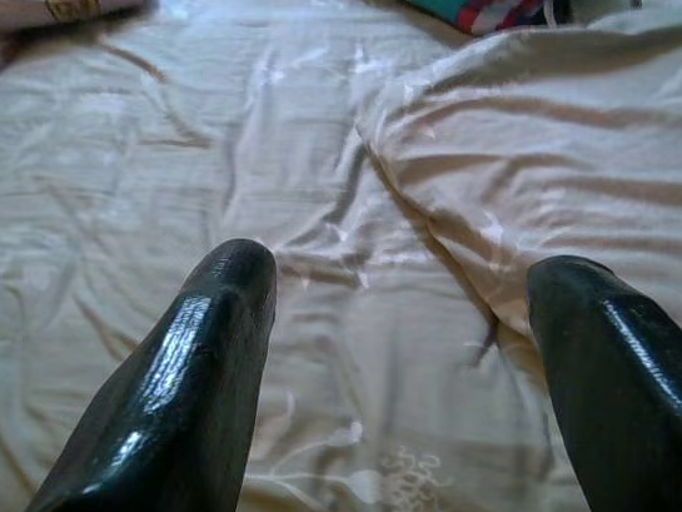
> Find the depth of the spot at <288, 316>. Measure in cm. Number only.
44.7
> Is the spot at <232, 293> or the spot at <334, 113> the nearer one?
spot at <232, 293>
> Depth order question: does the spot at <446, 110> come after the spot at <61, 394> going away from the camera? True or false?
True
> Estimate the distance from the camera to the spot at <0, 183>. Measure in cm. Number only.
61.0
> What distance is the spot at <397, 108> from the camera at (cm)? Number only.
52.4
